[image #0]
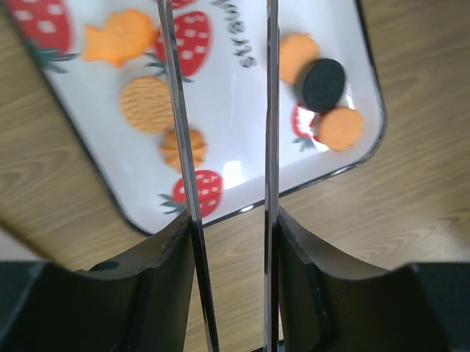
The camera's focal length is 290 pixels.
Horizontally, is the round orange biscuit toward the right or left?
right

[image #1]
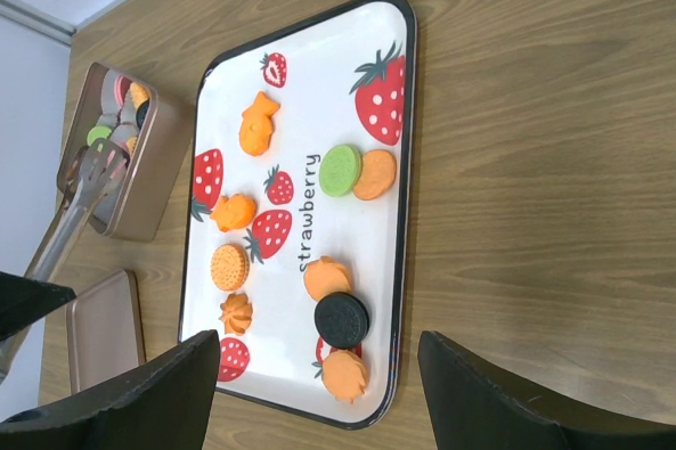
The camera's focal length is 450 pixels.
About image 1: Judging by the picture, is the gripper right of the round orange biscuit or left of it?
right

